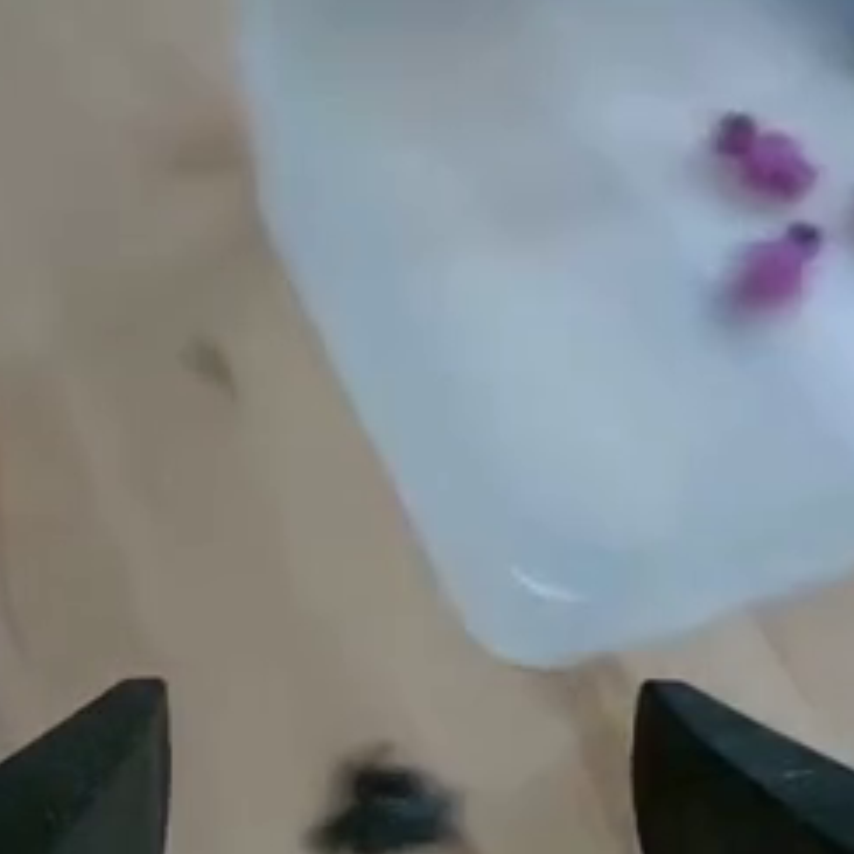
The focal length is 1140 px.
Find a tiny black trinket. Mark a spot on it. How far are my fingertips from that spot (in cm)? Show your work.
Where the fingertips would meet: pixel (423, 749), depth ~ 10.9 cm
Tiny black trinket: pixel (390, 810), depth ~ 23.9 cm
Ahead = object depth - fingertip depth = 23.9 - 10.9 = 13.0 cm
Right of the fingertips ~ 0.6 cm
Down from the fingertips ~ 3.5 cm
Total distance = sqrt(ahead**2 + right**2 + down**2) = sqrt(13.0**2 + 0.6**2 + 3.5**2) = 13.5 cm
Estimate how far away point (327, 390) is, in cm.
29.8
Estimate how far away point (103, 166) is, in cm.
33.6
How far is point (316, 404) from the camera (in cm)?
29.5
